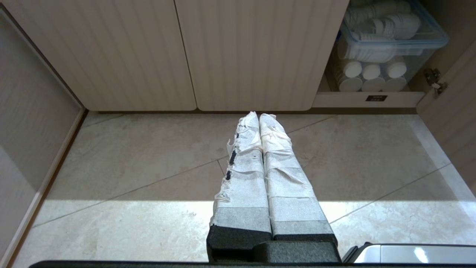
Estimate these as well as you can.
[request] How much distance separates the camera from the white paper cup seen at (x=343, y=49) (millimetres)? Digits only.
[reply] 815
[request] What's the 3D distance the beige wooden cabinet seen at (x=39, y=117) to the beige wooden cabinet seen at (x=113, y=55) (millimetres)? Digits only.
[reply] 326
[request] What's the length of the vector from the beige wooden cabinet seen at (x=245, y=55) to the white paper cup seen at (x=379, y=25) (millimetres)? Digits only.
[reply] 477
